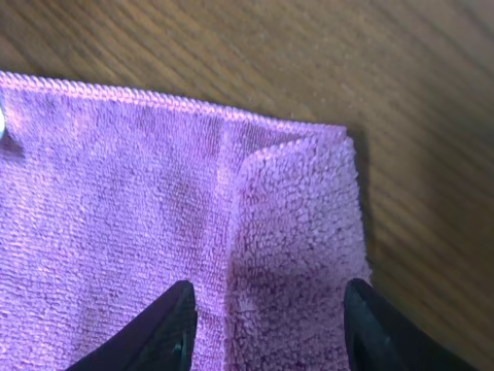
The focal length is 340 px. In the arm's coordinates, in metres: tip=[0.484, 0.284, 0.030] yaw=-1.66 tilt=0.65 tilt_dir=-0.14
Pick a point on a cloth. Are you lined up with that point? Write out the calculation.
Cloth: pixel (141, 190)
Where the gripper would land if it went straight down: (263, 301)
Gap right in the image ≈ -0.049 m
Gap up in the image ≈ 0.039 m
Image right, in the arm's axes = (cos(yaw), sin(yaw)) = (cos(-1.66), sin(-1.66)) = (-0.089, -0.996)
Image up, in the arm's axes = (-sin(yaw), cos(yaw)) = (0.996, -0.089)
Move = gap right × image right + gap up × image up = -0.049 × (-0.089, -0.996) + 0.039 × (0.996, -0.089) = (0.043, 0.045) m
Goal = tip + move = (0.484, 0.284) + (0.043, 0.045) = (0.527, 0.329) m
Distance to move = √(0.043² + 0.045²) = 0.062 m
Lined up (within 0.02 m)? 0.062 ≥ 0.02, so no
